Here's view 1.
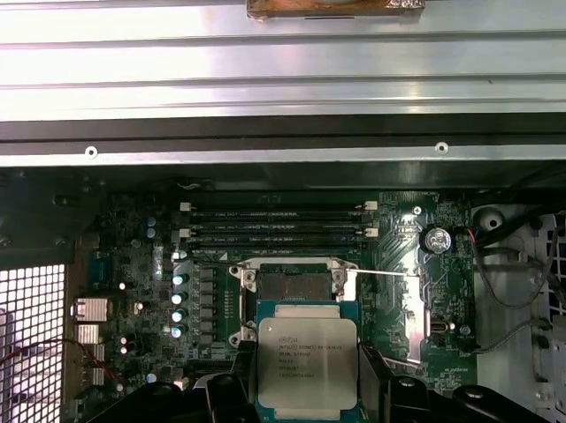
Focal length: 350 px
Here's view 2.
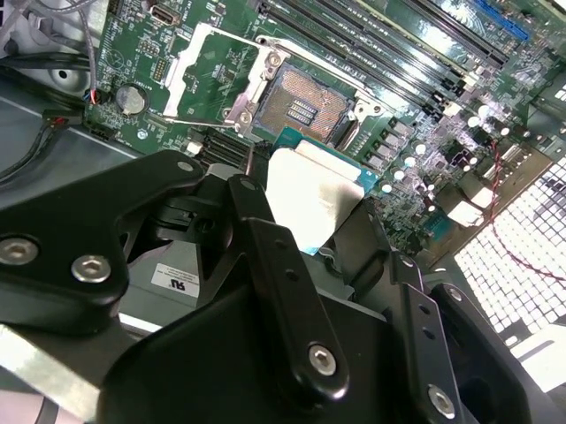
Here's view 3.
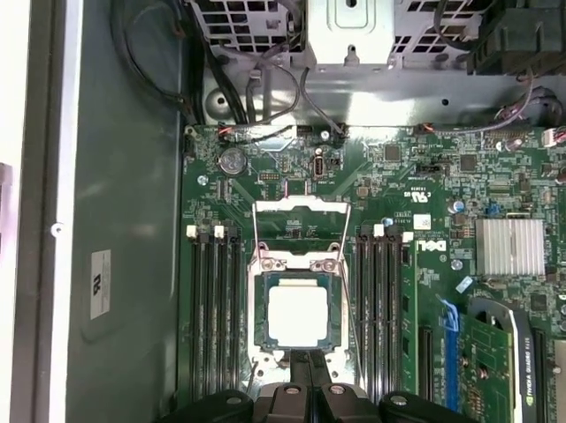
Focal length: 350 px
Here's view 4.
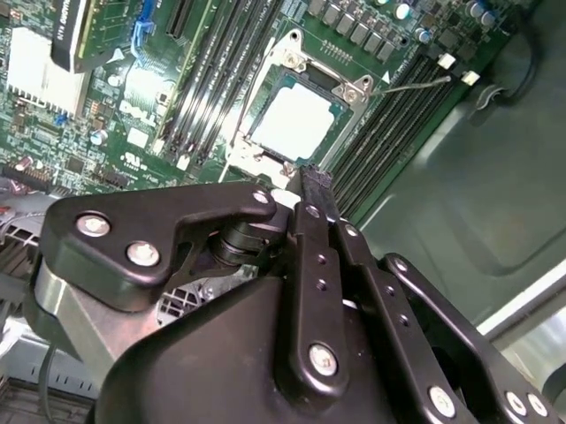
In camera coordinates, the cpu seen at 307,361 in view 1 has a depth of 0.146 meters.
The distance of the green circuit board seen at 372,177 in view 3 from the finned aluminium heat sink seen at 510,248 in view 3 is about 0.112 meters.
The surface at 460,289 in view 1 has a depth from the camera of 0.276 meters.
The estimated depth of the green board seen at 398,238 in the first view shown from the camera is 0.280 meters.
